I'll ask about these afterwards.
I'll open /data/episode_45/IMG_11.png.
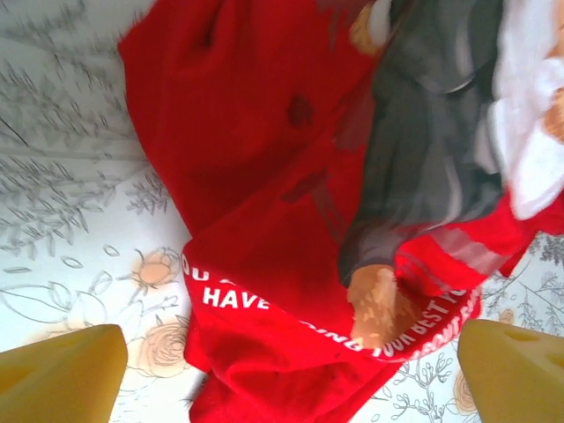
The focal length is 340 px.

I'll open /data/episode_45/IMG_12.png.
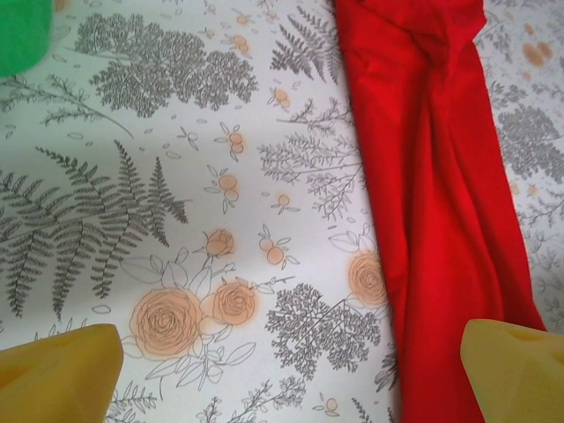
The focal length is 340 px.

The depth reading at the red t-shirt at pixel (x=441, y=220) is 28.8 centimeters.
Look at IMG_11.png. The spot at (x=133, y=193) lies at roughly 15.3 centimeters from the camera.
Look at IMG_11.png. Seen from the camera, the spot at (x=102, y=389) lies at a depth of 8.4 centimeters.
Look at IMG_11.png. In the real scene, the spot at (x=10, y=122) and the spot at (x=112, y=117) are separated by 3.7 centimeters, point to point.
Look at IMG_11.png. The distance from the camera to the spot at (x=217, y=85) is 14.9 centimeters.
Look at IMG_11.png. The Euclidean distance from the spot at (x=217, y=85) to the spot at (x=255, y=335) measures 10.9 centimeters.
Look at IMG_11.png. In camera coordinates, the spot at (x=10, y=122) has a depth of 13.4 centimeters.
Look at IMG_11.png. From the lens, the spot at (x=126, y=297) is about 15.3 centimeters away.
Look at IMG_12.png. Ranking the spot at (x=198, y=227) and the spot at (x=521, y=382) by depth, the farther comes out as the spot at (x=198, y=227).
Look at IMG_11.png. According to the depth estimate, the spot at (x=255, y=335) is 14.5 centimeters from the camera.
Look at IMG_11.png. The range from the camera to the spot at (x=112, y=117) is 14.9 centimeters.
